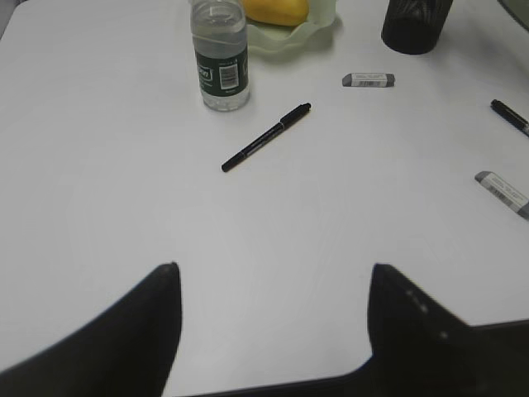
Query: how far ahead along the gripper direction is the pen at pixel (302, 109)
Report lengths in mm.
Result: Approx. 389 millimetres.
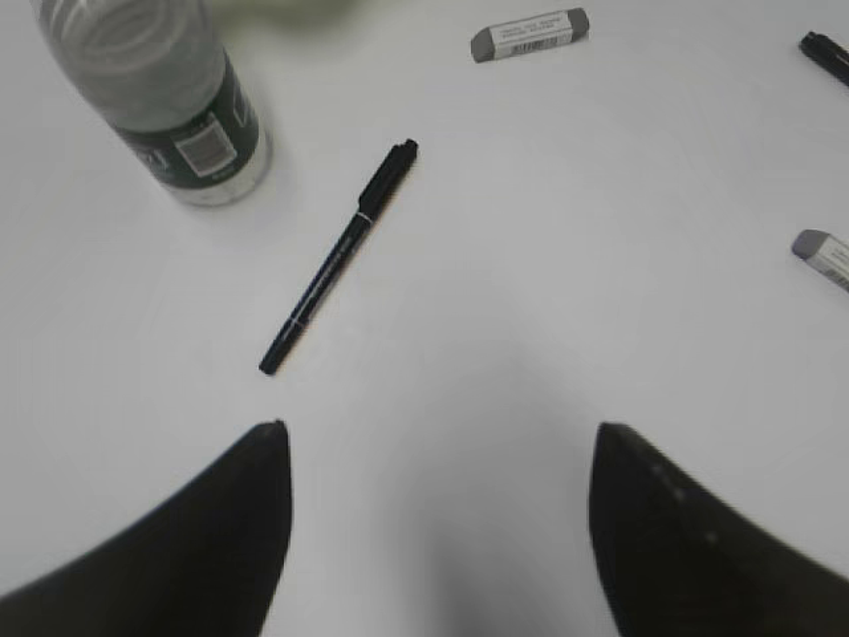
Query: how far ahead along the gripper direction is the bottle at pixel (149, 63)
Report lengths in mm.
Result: Approx. 160 millimetres.
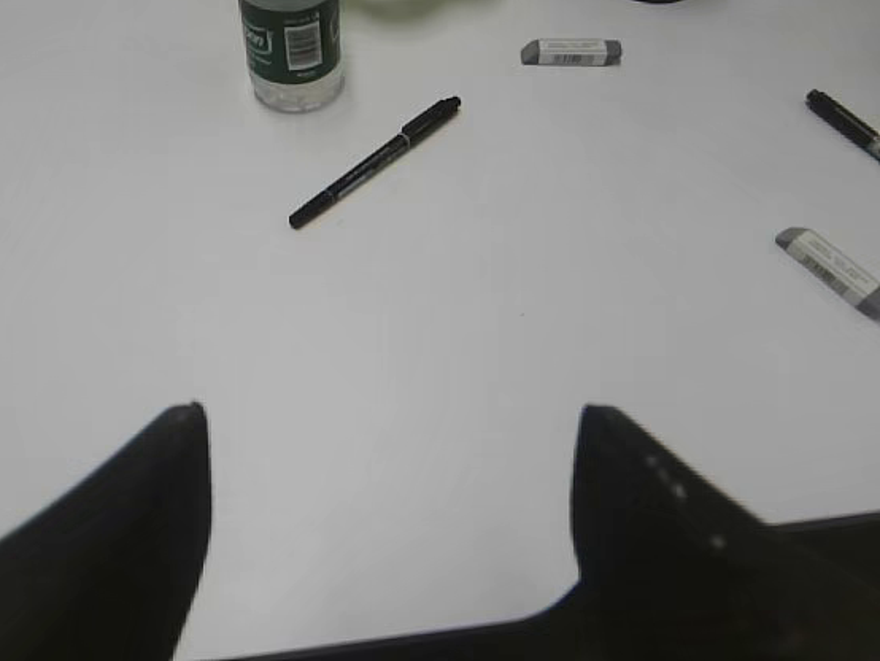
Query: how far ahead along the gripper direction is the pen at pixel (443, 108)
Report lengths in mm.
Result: Approx. 389 millimetres.
